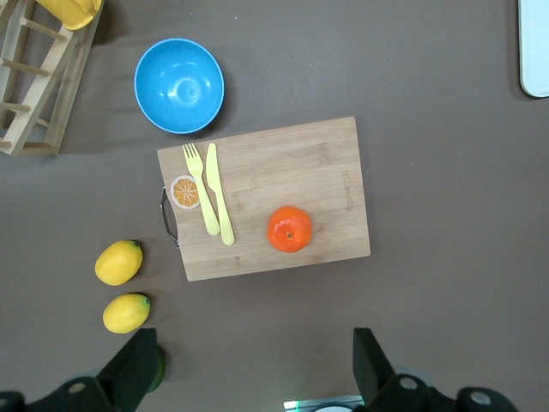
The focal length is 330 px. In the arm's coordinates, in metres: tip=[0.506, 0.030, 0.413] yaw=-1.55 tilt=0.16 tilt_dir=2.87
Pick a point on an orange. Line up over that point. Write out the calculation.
Orange: at (290, 227)
Going straight down, the gripper lands at: (282, 189)
Offset right in the picture ≈ 0.014 m
Offset up in the picture ≈ -0.047 m
Picture right, in the arm's axes = (cos(yaw), sin(yaw)) = (cos(-1.55), sin(-1.55)) = (0.021, -1.000)
Picture up, in the arm's axes = (-sin(yaw), cos(yaw)) = (1.000, 0.021)
Move = offset right × picture right + offset up × picture up = 0.014 × (0.021, -1.000) + (-0.047) × (1.000, 0.021) = (-0.047, -0.015) m
New position = tip + move = (0.506, 0.030) + (-0.047, -0.015) = (0.459, 0.015) m
Length of the move = √((-0.047)² + (-0.015)²) = 0.049 m
Lined up already (within 0.02 m)? 0.049 ≥ 0.02, so no
